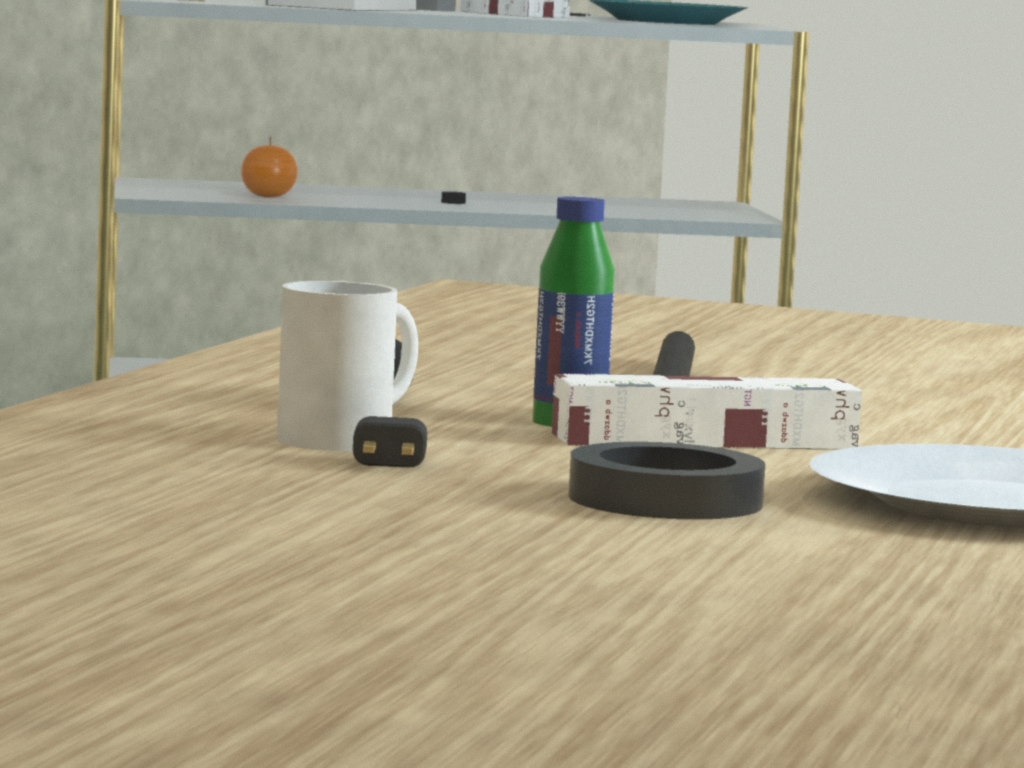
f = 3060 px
Prompt: How far does the camera sit from the charger at (390, 441)? Reply in plain English.
Response: 1.76 meters, roughly.

Prompt: Estimate the true distance between point (427, 535) and the bottle at (573, 301). Reply in plain English.
Response: That's roughly 0.39 meters.

Prompt: What's the distance from my viewpoint to the mug at (339, 360)? Reply in plain English.
Response: Depth: 1.80 meters.

Prompt: I'd like the distance from the camera to the bottle at (573, 301). Reply in plain English.
Response: The depth is 1.92 meters.

Prompt: Quick one: depth of point (393, 602)? Reply in plain English.
Response: Depth: 1.40 meters.

